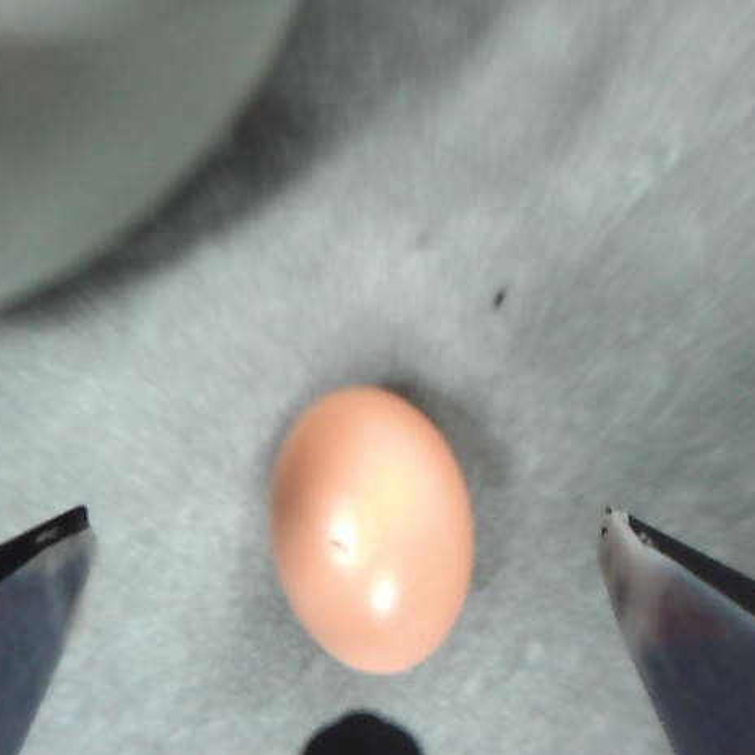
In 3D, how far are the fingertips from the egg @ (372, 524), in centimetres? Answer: 1.6
